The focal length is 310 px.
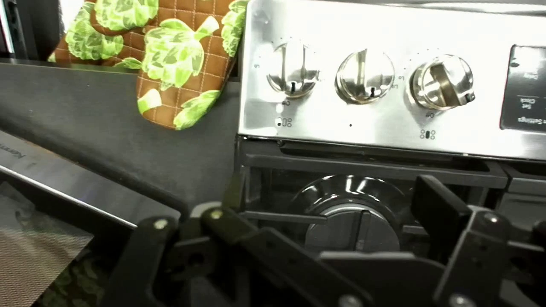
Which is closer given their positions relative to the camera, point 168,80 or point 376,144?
point 376,144

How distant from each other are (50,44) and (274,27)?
0.372m

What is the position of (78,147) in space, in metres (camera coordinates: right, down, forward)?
(-0.261, -0.008, 0.418)

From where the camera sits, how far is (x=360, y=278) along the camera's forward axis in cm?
8.6

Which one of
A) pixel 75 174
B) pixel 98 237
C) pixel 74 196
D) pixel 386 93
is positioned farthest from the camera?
pixel 75 174

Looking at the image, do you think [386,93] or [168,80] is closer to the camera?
[386,93]

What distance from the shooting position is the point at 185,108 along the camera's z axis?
1.112 feet

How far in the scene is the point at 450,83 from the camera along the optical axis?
277 mm

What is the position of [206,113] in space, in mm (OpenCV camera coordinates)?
(-76, -46, 354)

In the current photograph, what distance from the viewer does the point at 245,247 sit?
0.090 meters

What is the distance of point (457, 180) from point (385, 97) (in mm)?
106

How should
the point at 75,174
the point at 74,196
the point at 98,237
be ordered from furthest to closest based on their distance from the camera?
the point at 75,174
the point at 74,196
the point at 98,237

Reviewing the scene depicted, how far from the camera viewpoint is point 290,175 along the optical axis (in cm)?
33.9

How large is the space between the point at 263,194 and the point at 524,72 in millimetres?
285

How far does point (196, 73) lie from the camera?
1.105 ft

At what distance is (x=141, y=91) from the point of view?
0.343 m

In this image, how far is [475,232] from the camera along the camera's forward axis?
10.1cm

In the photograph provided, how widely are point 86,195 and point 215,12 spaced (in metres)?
0.256

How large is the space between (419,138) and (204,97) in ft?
0.741

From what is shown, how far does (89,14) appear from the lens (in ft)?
1.455

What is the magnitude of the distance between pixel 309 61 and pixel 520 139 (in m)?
0.227

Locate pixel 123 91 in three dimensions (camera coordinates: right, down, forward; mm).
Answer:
(-184, -77, 385)
